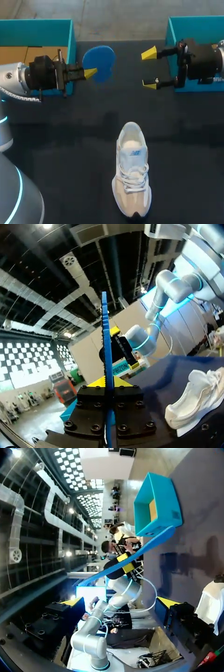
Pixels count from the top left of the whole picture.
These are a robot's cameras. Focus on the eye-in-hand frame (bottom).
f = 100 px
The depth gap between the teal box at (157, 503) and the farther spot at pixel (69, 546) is 6.90 m.
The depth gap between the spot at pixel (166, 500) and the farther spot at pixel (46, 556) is 4.91 m.
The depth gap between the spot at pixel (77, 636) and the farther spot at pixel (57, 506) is 4.96 m.
